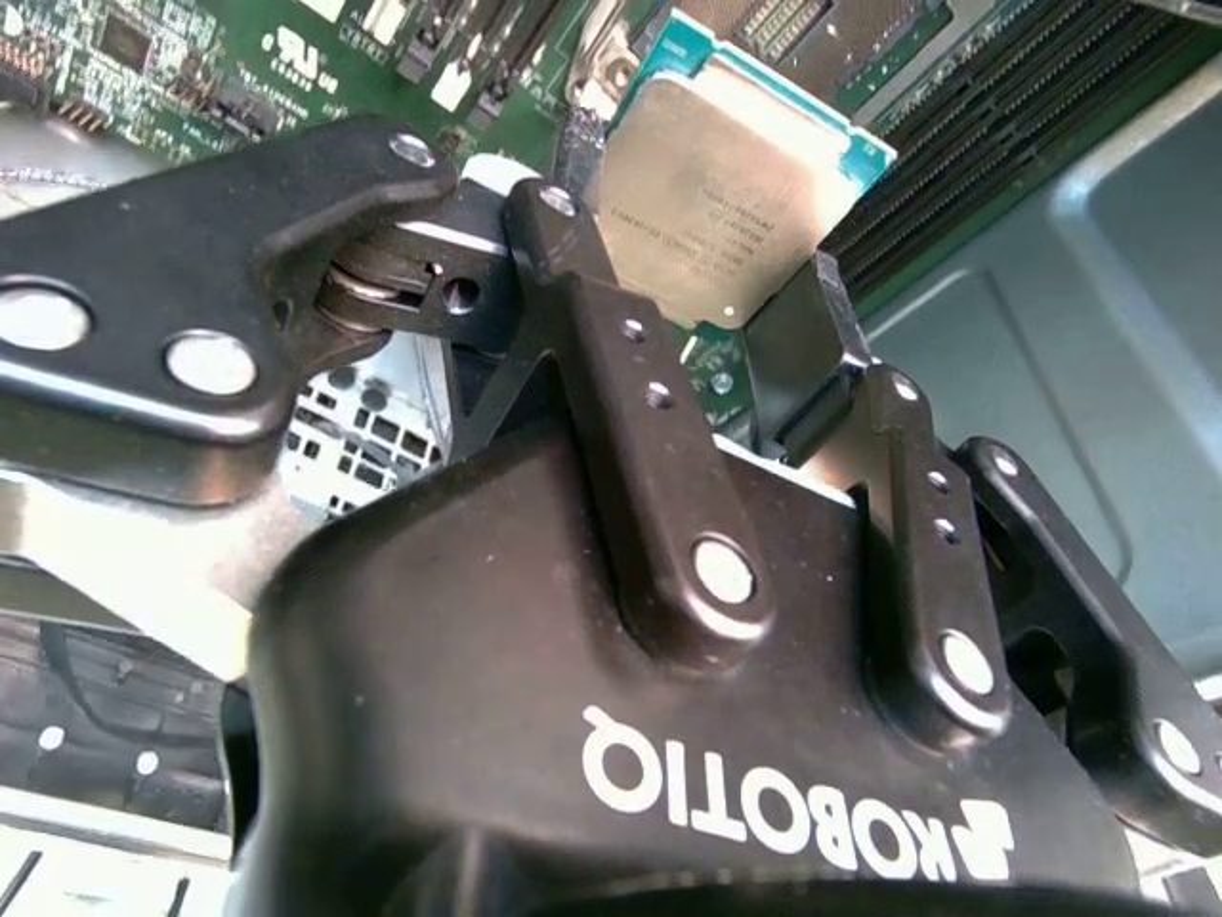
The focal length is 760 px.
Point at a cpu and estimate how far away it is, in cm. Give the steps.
Pixel: (736, 165)
Opposite edges: (613, 123), (811, 253)
Apparent span = √((811 − 613)² + (253 − 123)²) = 237 px
True span ≈ 4.2 cm
Depth = focal length × true span ÷ apparent span = 760 × 4.2 ÷ 237 = 13.5 cm
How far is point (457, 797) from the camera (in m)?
0.05
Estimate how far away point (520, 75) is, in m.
0.20
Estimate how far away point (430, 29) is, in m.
0.18
